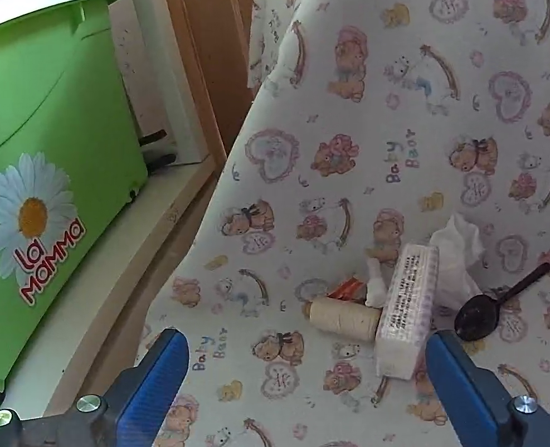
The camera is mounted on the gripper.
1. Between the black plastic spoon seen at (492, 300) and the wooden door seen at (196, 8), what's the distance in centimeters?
Roughly 58.2 cm
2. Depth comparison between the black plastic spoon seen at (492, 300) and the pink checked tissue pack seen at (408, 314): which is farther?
The black plastic spoon
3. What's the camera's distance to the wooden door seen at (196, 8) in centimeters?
Roughly 48.6 cm
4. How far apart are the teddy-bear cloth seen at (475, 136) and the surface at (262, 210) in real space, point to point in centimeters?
Roughly 15.3 cm
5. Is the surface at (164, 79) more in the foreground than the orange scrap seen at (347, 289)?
No
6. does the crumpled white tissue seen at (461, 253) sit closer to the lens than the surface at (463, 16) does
No
